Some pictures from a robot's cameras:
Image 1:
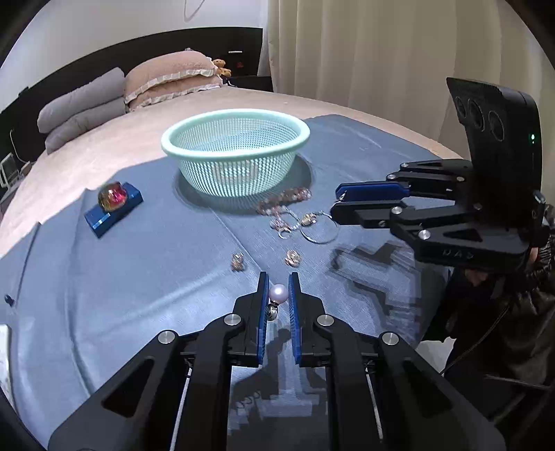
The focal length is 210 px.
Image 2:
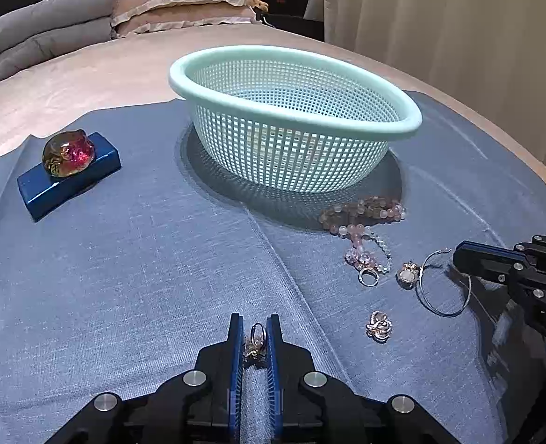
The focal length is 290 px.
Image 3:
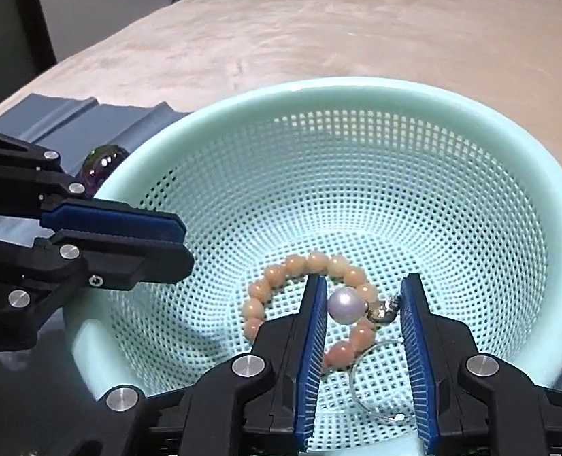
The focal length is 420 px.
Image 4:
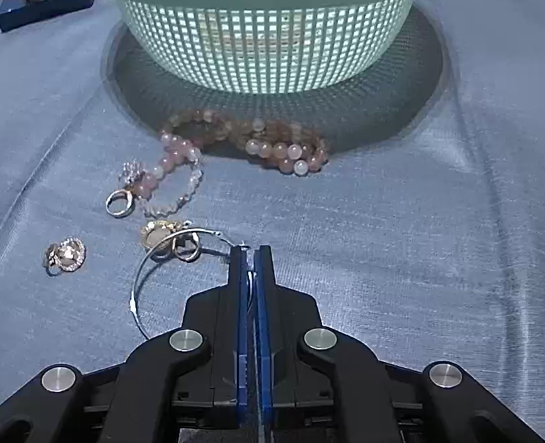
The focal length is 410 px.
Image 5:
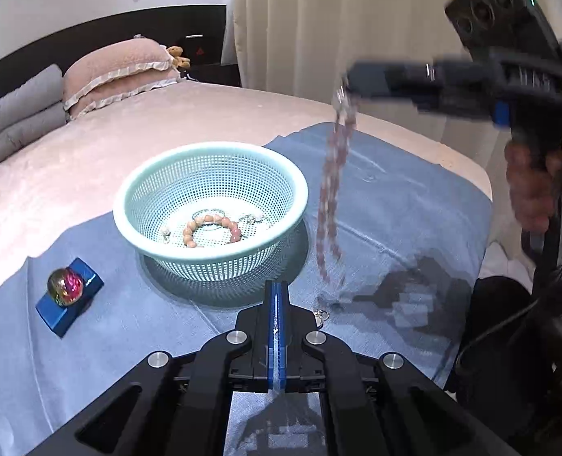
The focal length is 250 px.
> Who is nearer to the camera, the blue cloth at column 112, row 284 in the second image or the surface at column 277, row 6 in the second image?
The blue cloth at column 112, row 284 in the second image.
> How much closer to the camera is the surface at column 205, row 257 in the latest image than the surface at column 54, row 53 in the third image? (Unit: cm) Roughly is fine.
137 centimeters.
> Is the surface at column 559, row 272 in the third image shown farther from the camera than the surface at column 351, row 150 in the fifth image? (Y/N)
N.
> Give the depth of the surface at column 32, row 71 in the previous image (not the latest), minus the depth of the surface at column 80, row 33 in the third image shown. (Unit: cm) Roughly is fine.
-139 centimeters.
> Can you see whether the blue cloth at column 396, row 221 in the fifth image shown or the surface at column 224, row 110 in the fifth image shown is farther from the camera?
The surface at column 224, row 110 in the fifth image shown.
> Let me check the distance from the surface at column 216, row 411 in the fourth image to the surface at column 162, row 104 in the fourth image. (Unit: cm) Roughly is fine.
Roughly 16 centimeters.
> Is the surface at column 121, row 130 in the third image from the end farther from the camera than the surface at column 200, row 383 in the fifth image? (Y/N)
Y.
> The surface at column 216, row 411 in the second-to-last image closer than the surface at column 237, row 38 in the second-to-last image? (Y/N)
Y.
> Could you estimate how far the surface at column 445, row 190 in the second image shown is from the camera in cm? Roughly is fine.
Roughly 27 centimeters.
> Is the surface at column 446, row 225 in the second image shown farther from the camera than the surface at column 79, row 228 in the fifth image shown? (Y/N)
N.
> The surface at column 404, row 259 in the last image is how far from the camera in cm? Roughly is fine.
Roughly 28 centimeters.
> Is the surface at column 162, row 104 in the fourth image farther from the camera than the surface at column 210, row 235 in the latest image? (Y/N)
N.
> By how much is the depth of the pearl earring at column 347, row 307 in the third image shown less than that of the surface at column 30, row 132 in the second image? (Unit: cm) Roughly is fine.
14 centimeters.
